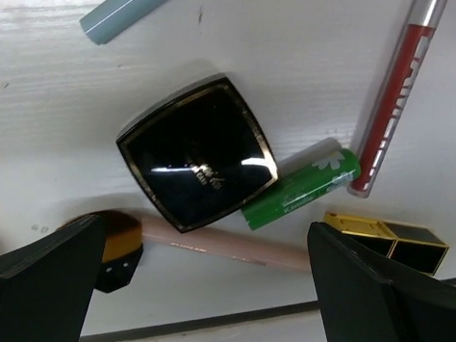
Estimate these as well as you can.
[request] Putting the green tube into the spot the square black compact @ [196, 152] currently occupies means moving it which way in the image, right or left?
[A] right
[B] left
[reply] B
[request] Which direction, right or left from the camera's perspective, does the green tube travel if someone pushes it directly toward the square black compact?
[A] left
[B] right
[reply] A
